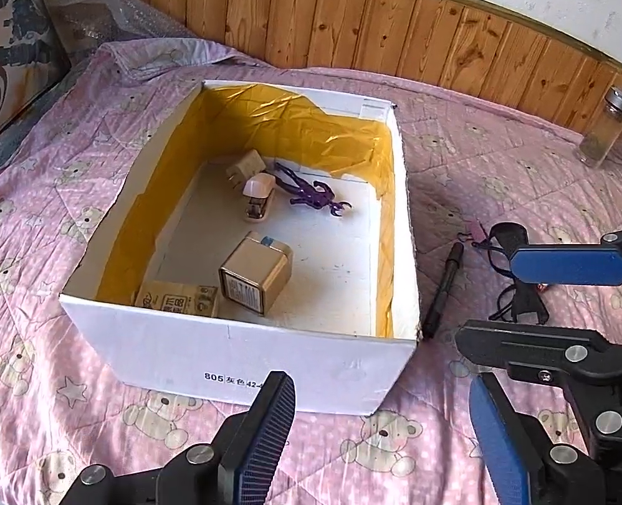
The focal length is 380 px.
Q: Range to pixel (429, 331) in centimetres? Reply in plain English.
A: Relative to the camera, pixel (429, 331) sits at a depth of 33.8 cm.
Q: Range to pixel (576, 105) in centimetres? Reply in plain English.
A: Relative to the camera, pixel (576, 105) sits at a depth of 65.6 cm.
Q: Range to pixel (176, 303) in centimetres? Reply in plain English.
A: Relative to the camera, pixel (176, 303) sits at a depth of 31.5 cm.
Q: Range to pixel (187, 119) in centimetres? Reply in plain English.
A: Relative to the camera, pixel (187, 119) sits at a depth of 38.9 cm.
Q: Range to pixel (346, 154) in centimetres? Reply in plain English.
A: Relative to the camera, pixel (346, 154) sits at a depth of 46.0 cm.
Q: Range to pixel (225, 460) in centimetres? Reply in plain English.
A: Relative to the camera, pixel (225, 460) sits at a depth of 7.7 cm.
Q: Less than 10 cm from the camera: is that where pixel (225, 382) is?
A: No
